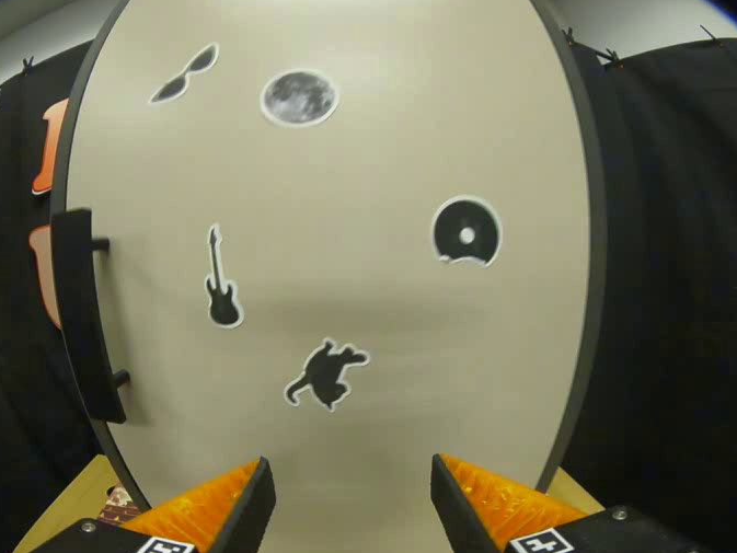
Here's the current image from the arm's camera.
The surface at <608, 377> sits 89.1 cm from the camera.
The distance separating the surface at <615, 406> and the surface at <631, 242> is roughly 57.9 cm.
A string stretched from the surface at <590, 444> to the surface at <641, 242> would measure 76.2 cm.
Looking through the camera, the surface at <641, 242> is about 81.2 cm away.
